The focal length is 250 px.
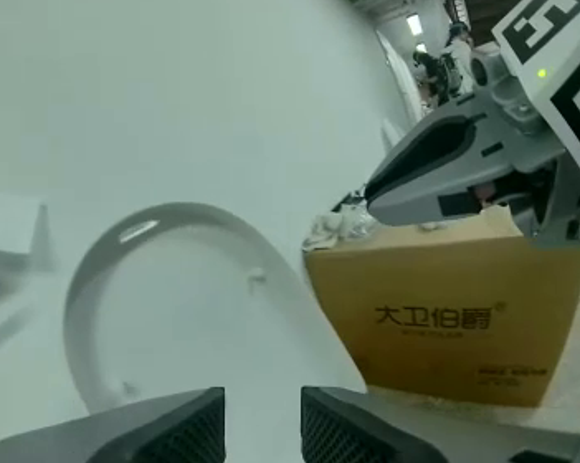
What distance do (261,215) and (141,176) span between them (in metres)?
0.36

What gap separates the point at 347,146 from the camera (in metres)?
1.32

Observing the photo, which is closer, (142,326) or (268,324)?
(142,326)

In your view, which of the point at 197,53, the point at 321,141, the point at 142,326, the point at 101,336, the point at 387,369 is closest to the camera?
the point at 101,336

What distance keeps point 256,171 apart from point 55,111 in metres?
0.53

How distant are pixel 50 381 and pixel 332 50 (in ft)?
6.49

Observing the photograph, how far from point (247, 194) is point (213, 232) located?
33.2 cm

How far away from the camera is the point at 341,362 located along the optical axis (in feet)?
1.50

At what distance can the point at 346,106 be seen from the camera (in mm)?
1413

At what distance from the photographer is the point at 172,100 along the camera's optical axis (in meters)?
0.54

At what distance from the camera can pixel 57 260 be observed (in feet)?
1.02

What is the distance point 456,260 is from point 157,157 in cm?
74.9

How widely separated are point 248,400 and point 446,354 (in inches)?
26.62

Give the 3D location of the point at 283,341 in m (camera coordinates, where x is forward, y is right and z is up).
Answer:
(0.415, -0.009, -0.194)

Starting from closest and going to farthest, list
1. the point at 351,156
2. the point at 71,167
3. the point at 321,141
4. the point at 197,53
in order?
the point at 71,167, the point at 197,53, the point at 321,141, the point at 351,156

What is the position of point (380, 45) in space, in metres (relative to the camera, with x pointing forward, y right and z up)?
(3.036, 1.278, 2.562)

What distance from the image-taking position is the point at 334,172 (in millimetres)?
1140

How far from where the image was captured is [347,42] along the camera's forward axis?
178.6 centimetres

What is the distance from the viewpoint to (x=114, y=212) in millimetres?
407

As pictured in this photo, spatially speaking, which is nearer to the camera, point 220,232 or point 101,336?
point 101,336

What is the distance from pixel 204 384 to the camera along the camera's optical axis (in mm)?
298

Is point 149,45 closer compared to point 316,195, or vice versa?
point 149,45

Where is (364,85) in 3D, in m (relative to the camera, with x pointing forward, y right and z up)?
(1.824, 0.587, 1.138)
